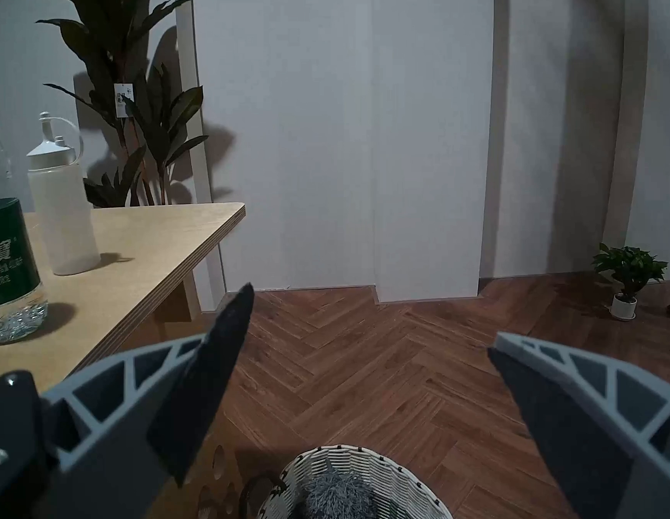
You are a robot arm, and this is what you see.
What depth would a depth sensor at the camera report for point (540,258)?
About 1.96 m

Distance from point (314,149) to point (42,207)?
About 1.51 m

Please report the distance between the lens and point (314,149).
About 1.76 m

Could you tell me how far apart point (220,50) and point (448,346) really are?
About 1.62 m

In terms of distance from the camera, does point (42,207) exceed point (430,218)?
Nope

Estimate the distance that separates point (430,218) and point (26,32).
About 2.16 m

